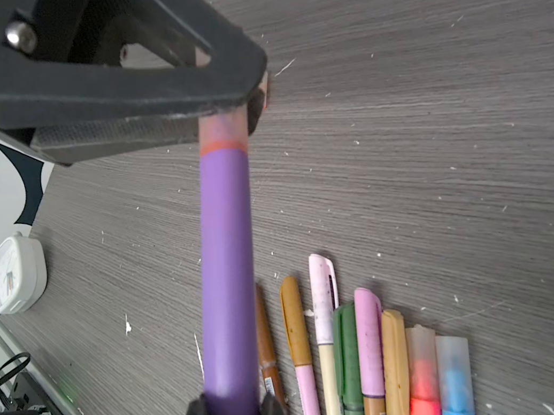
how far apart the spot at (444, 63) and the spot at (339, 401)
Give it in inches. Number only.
8.8
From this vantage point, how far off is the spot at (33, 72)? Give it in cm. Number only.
8.3
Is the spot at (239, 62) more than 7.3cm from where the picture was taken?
Yes.
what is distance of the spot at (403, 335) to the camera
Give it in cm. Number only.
21.6
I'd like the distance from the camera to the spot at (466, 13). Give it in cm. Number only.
26.9
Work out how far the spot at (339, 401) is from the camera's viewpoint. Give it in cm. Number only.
22.7
